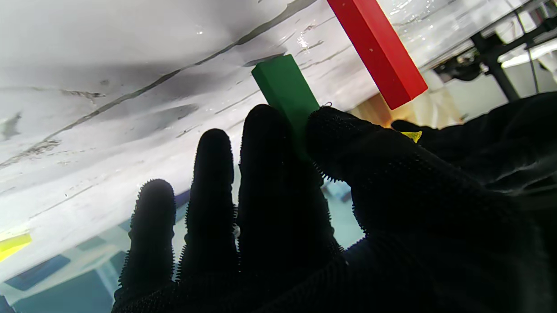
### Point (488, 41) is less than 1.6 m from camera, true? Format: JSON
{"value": true}

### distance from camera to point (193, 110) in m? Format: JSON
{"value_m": 0.119}

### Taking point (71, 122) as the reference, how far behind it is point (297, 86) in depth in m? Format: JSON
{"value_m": 0.032}

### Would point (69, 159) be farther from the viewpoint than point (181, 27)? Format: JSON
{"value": true}

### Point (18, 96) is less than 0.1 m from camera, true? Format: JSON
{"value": true}

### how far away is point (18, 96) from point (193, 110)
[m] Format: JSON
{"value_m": 0.069}

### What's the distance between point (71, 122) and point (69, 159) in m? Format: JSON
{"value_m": 0.033}

